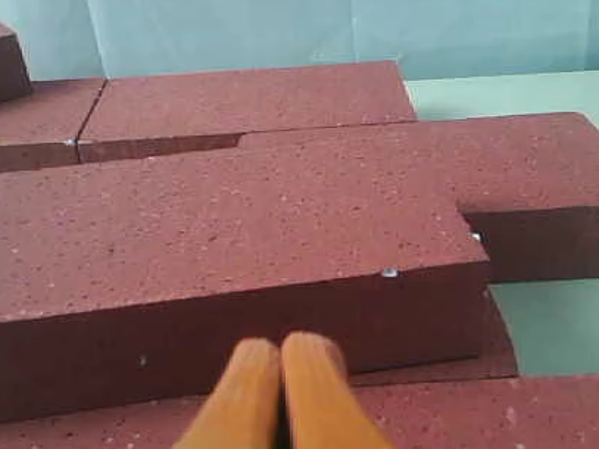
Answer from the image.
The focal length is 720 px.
**Would the slanted brick near x=172, y=267 be more than 500 mm from the camera in this shot? Write 1 for yes and 0 for no.**
0

**What's farther from the viewpoint: the spot at x=37, y=228 or the spot at x=542, y=311?**
The spot at x=542, y=311

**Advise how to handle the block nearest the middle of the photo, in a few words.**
Grip firmly and lift slowly.

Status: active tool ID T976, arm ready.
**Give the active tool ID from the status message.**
T976

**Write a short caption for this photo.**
Orange gripper over reddish bricks

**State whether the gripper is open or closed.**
The gripper looks closed, with its two fingertips close together.

**Relative to the camera, is the spot at x=245, y=271 nearer than the spot at x=549, y=359? Write 1 for yes and 0 for no.**
1

**Give me the range from the camera to the spot at x=507, y=97. I need it in millimeters.**
632 mm

